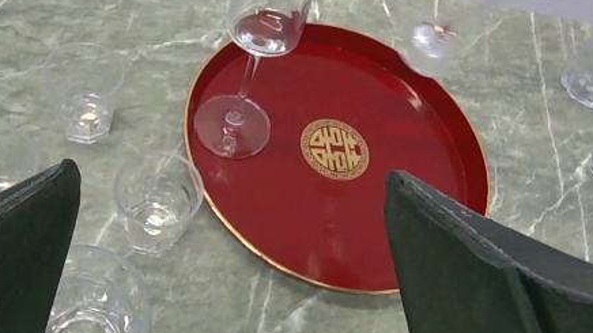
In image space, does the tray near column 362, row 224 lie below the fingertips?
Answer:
Yes
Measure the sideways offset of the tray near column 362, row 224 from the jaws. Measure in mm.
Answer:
Right 104 millimetres
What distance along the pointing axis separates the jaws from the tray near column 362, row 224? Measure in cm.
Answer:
15 centimetres
